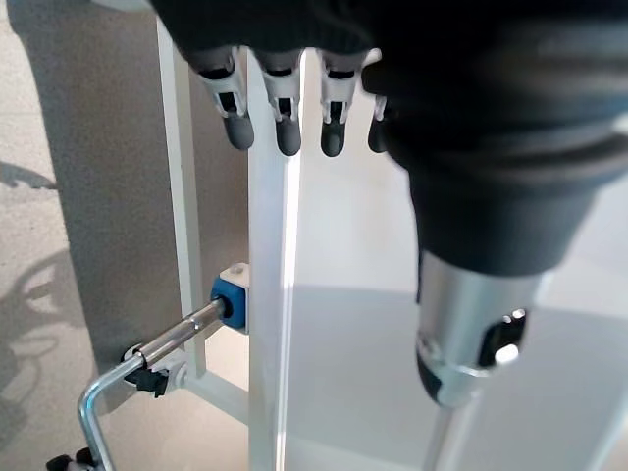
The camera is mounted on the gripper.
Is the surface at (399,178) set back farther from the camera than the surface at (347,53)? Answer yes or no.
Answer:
Yes
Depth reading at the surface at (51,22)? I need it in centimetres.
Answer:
Approx. 48.9 cm
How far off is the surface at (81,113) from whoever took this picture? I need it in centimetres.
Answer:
Approx. 56.0 cm
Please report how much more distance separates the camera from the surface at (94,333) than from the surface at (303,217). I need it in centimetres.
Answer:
Approx. 45.2 cm
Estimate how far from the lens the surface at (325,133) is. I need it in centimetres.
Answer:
Approx. 17.0 cm
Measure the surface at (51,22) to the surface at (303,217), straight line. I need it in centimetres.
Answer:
Approx. 61.4 cm
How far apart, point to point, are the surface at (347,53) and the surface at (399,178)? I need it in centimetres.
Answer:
Approx. 11.3 cm
